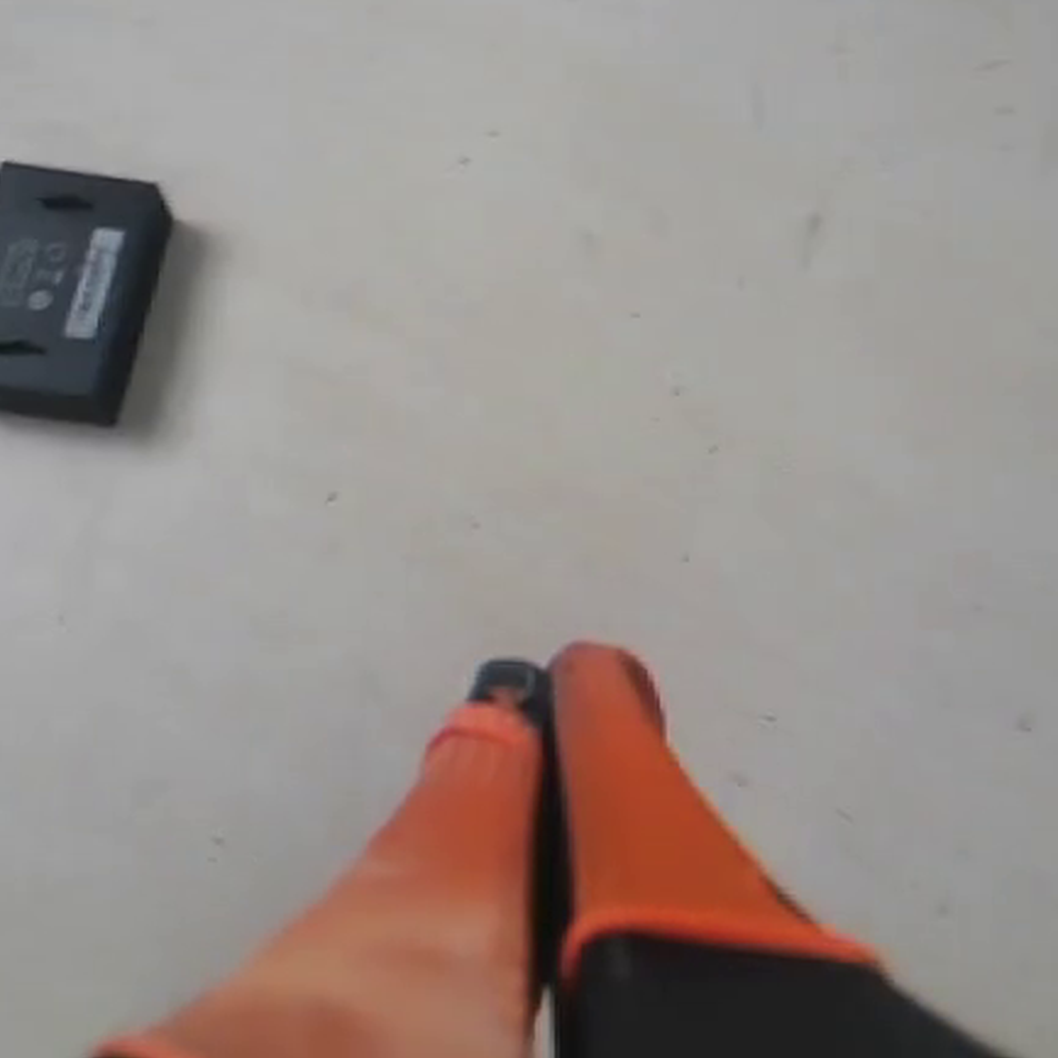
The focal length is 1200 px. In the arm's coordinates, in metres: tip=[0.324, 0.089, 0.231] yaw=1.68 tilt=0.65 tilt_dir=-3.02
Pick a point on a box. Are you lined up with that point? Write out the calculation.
Box: pixel (52, 291)
Where the gripper would land if lowered vertically: (542, 773)
Error right in the picture ≈ -0.164 m
Error up in the picture ≈ 0.150 m
Picture right, in the arm's axes = (cos(yaw), sin(yaw)) = (cos(1.68), sin(1.68)) = (-0.109, 0.994)
Picture up, in the arm's axes = (-sin(yaw), cos(yaw)) = (-0.994, -0.109)
Move = error right × picture right + error up × picture up = -0.164 × (-0.109, 0.994) + 0.150 × (-0.994, -0.109) = (-0.131, -0.179) m
New position = tip + move = (0.324, 0.089) + (-0.131, -0.179) = (0.193, -0.090) m
Distance to move = √((-0.131)² + (-0.179)²) = 0.222 m
Lined up (within 0.02 m)? 0.222 ≥ 0.02, so no
